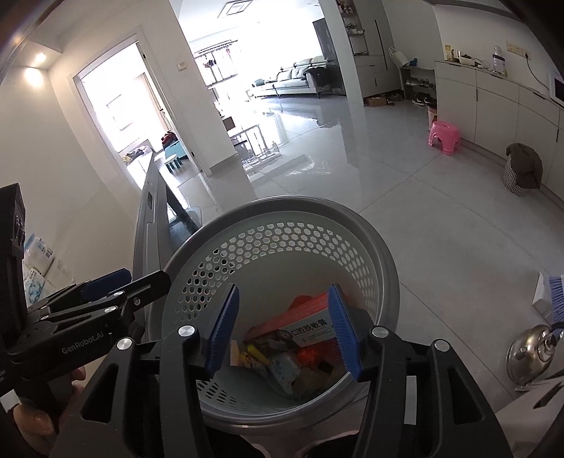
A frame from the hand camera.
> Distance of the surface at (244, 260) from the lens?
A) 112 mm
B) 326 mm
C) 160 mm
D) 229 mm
B
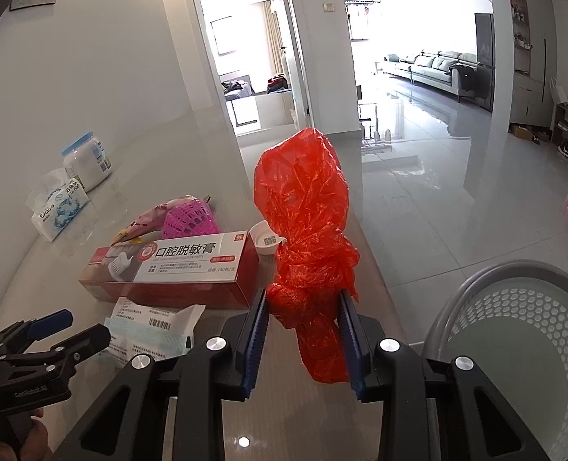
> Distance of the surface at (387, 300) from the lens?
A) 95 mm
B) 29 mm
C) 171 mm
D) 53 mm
C
